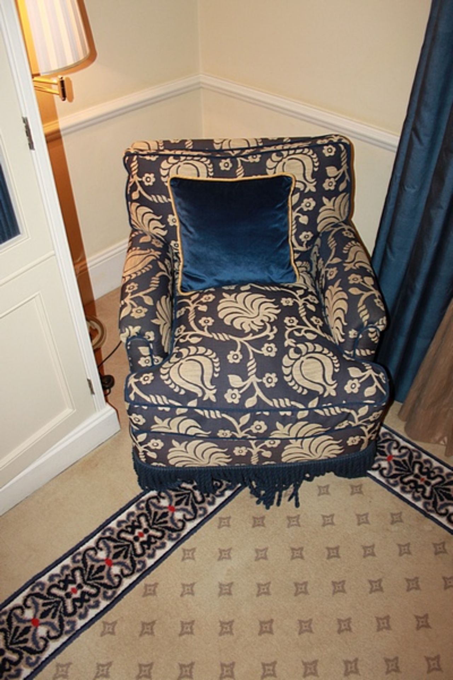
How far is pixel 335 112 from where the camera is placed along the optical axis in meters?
2.11

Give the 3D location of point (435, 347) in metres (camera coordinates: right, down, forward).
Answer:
(0.68, 0.02, 1.81)

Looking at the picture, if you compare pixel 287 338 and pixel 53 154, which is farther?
pixel 53 154

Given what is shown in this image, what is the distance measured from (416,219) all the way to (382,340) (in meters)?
0.49

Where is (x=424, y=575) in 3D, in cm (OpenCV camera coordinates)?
(59, 70, 164)

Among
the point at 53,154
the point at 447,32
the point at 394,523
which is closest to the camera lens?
the point at 447,32

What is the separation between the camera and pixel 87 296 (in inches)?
100

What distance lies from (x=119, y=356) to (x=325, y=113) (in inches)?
49.5

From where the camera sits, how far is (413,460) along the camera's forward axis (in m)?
1.92

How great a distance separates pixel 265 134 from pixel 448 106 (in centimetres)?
99

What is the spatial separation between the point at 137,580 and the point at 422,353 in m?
1.19

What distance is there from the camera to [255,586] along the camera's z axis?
5.33ft

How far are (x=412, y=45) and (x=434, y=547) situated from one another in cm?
158

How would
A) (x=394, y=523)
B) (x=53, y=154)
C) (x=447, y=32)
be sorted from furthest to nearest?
1. (x=53, y=154)
2. (x=394, y=523)
3. (x=447, y=32)

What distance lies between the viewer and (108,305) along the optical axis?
255cm

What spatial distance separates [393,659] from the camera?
1.48 meters

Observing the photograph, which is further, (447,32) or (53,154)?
(53,154)

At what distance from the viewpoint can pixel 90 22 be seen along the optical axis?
1.99 metres

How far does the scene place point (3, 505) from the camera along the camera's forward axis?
70.0 inches

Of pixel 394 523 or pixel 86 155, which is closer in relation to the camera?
pixel 394 523

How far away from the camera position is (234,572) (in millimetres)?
1656

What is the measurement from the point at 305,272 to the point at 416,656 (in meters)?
1.19

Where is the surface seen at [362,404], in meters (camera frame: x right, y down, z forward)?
(0.39, 0.18, 1.57)
